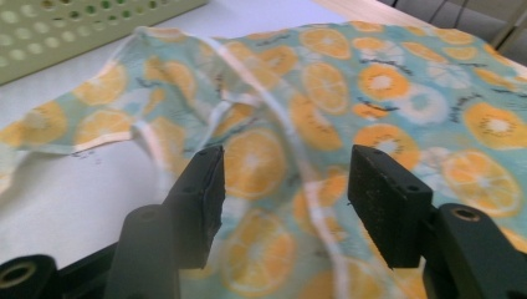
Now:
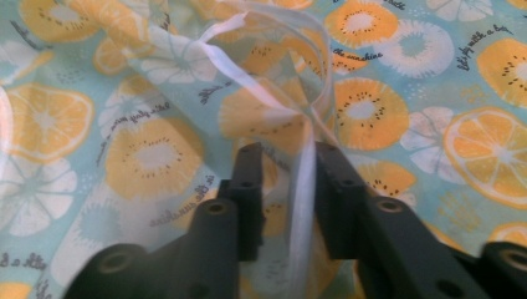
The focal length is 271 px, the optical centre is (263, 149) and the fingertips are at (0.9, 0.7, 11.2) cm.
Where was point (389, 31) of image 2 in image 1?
[403, 91]
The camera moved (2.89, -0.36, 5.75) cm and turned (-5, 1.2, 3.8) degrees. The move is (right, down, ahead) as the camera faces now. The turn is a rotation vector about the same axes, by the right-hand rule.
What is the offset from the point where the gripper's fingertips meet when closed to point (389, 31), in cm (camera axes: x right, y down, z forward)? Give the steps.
Same point in image 1: (403, 91)
Lens distortion: small
With the camera's turn undone = (403, 91) rotated by (5, -1.2, -3.8) degrees = (394, 57)
Parallax in y = 57 − 31 = 26 px
Pixels from centre = 57 − 149 = -92 px
Depth = (focal length × move down − pixels from centre × move ahead) ÷ parallax = (271 × (-0.36) − (-92) × 5.75) ÷ 26 = (-97.56 − (-529)) ÷ 26 = 431.44 ÷ 26 = 16.6 cm
Right of the camera = (x − centre x) × depth ÷ focal length = (389 − 263) × 16.6 ÷ 271 = 7.7 cm
Down from the camera = (y − centre y) × depth ÷ focal length = (31 − 149) × 16.6 ÷ 271 = -7.2 cm
From the fingertips = (right, down, depth) − fingertips = (7.7, -7.2, 16.6) − (0.9, 0.7, 11.2) = (6.8, -7.9, 5.4) cm
Would the fingertips close on that exact spot? no
